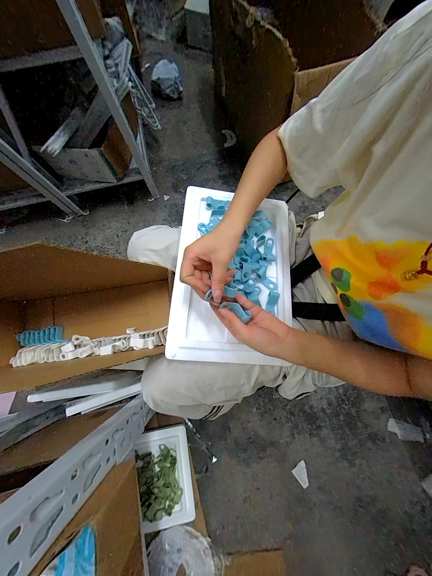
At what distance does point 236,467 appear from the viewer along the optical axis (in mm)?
673

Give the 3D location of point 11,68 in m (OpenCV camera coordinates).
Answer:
(-0.522, -0.559, 0.477)

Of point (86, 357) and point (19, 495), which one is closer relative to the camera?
point (19, 495)

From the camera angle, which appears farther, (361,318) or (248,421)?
(248,421)

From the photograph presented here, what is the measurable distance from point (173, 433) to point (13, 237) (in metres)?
1.22

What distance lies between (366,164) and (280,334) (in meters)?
0.22

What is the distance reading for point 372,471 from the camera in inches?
26.22

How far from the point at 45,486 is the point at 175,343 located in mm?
185

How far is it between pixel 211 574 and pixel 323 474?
437mm

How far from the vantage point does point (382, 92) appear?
169mm

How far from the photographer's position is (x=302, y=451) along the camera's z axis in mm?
676

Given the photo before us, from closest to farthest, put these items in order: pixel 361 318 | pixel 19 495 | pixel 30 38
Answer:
pixel 19 495
pixel 361 318
pixel 30 38

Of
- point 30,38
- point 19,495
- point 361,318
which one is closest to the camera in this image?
point 19,495

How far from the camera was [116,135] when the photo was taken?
686 millimetres

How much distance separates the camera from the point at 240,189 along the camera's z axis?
28.3 cm

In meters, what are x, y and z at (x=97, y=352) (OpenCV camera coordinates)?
(-0.247, 0.134, 0.389)

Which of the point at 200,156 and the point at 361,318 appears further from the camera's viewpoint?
the point at 200,156

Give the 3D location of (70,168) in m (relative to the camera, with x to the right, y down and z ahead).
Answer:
(-0.586, -0.478, 0.751)

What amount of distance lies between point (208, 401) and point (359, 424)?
0.73 m

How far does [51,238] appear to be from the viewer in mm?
948

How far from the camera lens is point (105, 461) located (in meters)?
0.25

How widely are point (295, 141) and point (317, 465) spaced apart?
0.97 m

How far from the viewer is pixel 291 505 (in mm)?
642
